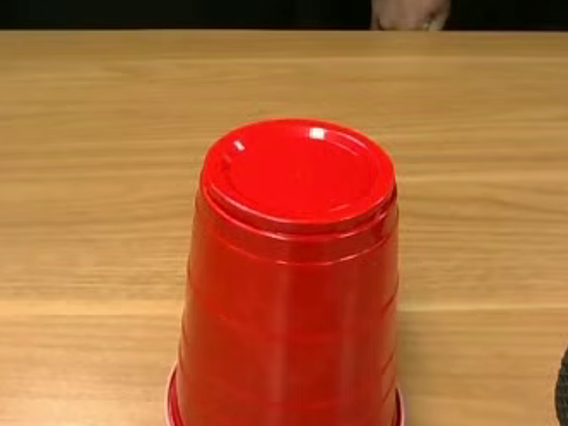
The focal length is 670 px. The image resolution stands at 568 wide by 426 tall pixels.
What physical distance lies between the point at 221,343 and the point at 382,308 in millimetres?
53

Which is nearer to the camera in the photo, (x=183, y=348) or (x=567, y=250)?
(x=183, y=348)

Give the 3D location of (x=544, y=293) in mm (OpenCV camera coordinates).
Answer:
(127, 39, 340)

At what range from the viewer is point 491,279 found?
0.347 m

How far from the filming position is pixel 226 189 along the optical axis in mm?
201

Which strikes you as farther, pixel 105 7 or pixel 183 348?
pixel 105 7

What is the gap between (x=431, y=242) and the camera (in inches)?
14.51

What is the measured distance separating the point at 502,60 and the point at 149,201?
1.123 feet

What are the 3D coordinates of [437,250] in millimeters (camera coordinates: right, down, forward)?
(80, 19, 362)

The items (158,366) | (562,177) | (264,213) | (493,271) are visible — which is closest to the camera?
(264,213)

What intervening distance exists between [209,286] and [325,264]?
0.129 feet

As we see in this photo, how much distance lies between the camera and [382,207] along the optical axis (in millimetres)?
204

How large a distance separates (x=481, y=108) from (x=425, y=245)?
0.577ft

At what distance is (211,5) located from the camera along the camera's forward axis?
65.0cm

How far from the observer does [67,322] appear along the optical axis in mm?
306

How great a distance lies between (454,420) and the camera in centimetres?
27.9

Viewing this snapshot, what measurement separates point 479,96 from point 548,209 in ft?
0.470

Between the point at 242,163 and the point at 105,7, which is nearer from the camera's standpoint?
the point at 242,163

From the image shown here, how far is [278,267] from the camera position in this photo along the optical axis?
19.7 centimetres

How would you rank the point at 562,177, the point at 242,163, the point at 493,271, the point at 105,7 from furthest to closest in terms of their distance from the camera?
1. the point at 105,7
2. the point at 562,177
3. the point at 493,271
4. the point at 242,163

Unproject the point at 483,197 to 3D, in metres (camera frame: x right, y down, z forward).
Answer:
(0.117, -0.010, 0.404)

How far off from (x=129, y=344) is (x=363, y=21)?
48.0 centimetres

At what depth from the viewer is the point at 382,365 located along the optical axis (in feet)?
0.772
